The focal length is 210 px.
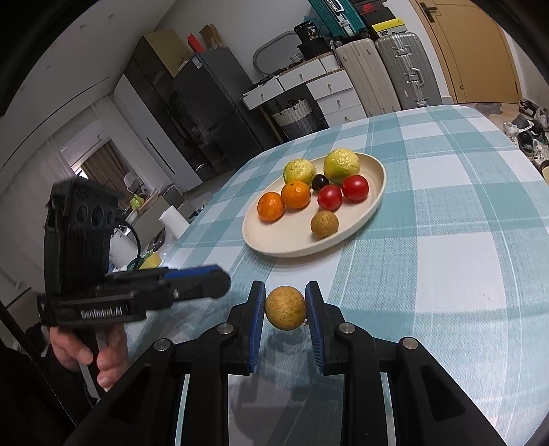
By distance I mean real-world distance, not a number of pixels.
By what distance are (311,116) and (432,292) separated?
196.6 centimetres

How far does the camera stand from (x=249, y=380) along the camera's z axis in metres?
0.153

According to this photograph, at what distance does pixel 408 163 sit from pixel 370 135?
0.167 metres

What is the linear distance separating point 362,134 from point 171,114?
2.870 metres

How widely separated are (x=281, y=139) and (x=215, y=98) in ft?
2.763

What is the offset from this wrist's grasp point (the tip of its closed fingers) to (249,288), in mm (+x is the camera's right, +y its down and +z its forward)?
(-42, 24, 112)

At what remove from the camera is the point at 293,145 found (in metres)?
0.558

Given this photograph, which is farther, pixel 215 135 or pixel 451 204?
pixel 215 135

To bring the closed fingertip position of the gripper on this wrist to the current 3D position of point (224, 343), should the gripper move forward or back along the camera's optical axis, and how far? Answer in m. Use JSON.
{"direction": "back", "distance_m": 0.059}

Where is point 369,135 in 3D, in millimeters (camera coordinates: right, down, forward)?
(175, -209, 371)

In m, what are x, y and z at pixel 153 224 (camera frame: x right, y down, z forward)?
(-0.840, -0.084, 1.162)

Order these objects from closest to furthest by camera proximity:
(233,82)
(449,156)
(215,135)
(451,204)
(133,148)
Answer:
(451,204)
(449,156)
(233,82)
(215,135)
(133,148)

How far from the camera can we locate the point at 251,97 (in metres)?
1.678

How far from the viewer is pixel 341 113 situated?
1539mm

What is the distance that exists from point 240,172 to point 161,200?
0.904 meters

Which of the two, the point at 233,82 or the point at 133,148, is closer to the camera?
the point at 233,82

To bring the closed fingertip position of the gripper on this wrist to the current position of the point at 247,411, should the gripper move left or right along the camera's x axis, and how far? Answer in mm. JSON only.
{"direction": "left", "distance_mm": 32}

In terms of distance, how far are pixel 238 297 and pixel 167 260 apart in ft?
0.984

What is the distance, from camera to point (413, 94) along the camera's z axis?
112.2 cm

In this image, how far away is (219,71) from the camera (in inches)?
61.56

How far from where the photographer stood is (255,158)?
0.665 m

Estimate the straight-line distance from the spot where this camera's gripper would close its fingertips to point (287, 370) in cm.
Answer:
7.4

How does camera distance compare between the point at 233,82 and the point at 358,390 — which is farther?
the point at 233,82

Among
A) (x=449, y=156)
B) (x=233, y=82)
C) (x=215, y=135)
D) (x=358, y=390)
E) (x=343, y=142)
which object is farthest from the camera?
(x=215, y=135)

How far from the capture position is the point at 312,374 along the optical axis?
13.5 cm

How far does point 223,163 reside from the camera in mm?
2572

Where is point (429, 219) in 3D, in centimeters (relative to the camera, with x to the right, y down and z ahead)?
(14.5, -1.8, 17.4)
